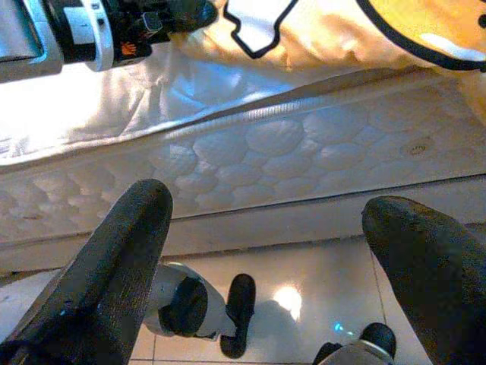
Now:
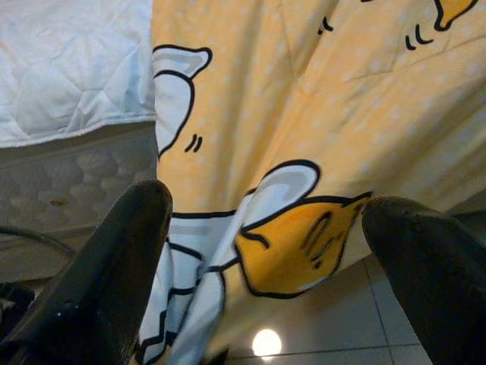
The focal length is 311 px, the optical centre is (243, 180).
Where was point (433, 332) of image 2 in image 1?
on the gripper
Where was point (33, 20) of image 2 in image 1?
out of view
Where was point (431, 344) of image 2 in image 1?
on the gripper
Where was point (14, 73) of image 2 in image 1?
out of view
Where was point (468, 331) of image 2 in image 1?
on the gripper
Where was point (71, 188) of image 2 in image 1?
[42, 203]
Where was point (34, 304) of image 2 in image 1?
on the gripper
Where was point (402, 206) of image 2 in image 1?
on the gripper
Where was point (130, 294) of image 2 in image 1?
on the gripper
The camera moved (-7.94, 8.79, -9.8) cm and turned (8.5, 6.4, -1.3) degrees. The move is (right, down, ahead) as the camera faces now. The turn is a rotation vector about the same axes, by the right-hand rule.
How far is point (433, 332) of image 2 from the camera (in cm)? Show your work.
In image 1: it moves with the camera, so can't triangulate
Depth ≈ 7.4 cm
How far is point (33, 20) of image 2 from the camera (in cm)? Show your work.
In image 1: out of view, so can't triangulate
Depth ≈ 58.4 cm
